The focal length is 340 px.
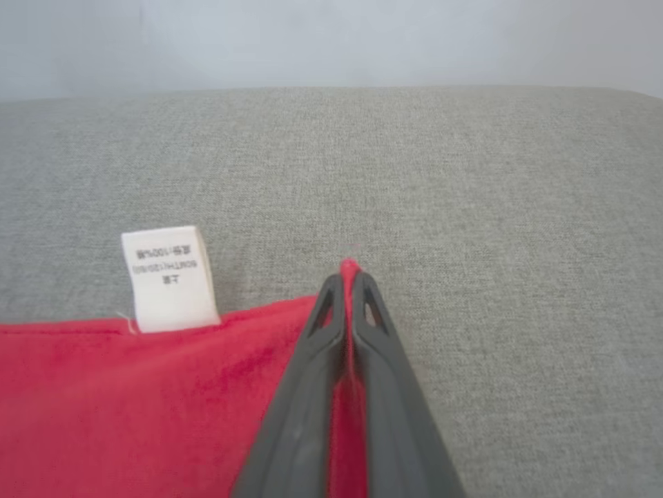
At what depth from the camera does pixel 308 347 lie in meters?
0.077

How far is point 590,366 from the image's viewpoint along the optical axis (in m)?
0.105

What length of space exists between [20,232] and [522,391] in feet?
0.699

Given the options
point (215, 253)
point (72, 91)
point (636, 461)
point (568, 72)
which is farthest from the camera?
point (72, 91)

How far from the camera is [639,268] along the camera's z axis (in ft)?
0.423

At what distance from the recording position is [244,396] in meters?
0.107

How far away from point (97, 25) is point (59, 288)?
12.93 inches

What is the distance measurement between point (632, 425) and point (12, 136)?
13.01 inches

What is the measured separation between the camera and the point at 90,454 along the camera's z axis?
0.327 ft

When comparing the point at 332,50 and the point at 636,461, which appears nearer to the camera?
the point at 636,461

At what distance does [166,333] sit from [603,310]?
0.162 metres

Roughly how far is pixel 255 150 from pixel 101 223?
7.9 cm

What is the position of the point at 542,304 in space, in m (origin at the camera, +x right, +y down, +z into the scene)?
(0.081, 0.021, 0.120)

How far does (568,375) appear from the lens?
0.341ft

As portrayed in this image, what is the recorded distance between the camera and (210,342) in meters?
0.116

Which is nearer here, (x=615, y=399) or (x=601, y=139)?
(x=615, y=399)

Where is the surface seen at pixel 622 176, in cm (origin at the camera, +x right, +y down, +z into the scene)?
(15.3, -3.9, 16.5)

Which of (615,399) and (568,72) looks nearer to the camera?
(615,399)

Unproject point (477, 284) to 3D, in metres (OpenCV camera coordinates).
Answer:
(0.057, 0.014, 0.127)

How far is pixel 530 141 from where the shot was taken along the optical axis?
7.20 inches

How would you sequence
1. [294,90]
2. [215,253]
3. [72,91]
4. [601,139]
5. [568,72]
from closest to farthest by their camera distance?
[215,253] → [601,139] → [294,90] → [568,72] → [72,91]

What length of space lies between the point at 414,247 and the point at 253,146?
0.341 ft

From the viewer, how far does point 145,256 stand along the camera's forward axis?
111 millimetres
